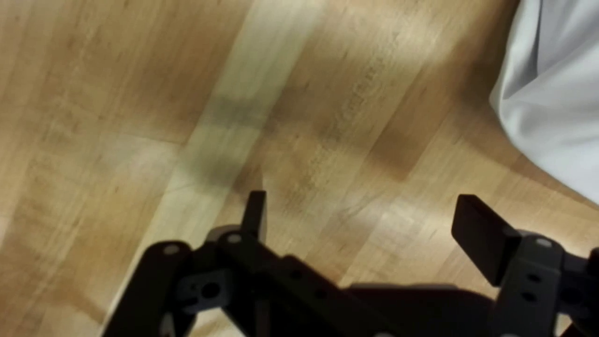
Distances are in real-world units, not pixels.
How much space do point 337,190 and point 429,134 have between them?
5.6 cm

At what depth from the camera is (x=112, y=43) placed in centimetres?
14.1

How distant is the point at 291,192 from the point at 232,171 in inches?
1.25

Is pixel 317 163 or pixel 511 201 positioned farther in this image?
pixel 511 201

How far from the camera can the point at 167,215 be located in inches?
6.61

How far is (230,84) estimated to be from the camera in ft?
0.504

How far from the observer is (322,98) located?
0.163 meters

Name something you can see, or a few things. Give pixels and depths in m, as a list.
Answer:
- cloth [557,117]: 0.148 m

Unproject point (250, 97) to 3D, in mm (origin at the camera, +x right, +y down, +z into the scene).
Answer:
(-23, -33, 157)

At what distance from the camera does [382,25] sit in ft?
0.512

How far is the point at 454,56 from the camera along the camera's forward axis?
0.167m

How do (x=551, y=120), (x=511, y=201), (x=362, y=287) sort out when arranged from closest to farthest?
(x=362, y=287), (x=551, y=120), (x=511, y=201)

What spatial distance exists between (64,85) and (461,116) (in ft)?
0.605

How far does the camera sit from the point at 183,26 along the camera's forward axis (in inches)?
5.64

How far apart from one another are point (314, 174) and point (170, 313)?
0.104 metres

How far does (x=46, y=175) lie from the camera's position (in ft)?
0.492

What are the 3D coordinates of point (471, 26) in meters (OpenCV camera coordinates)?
(0.081, -0.067, 0.163)

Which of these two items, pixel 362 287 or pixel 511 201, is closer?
pixel 362 287
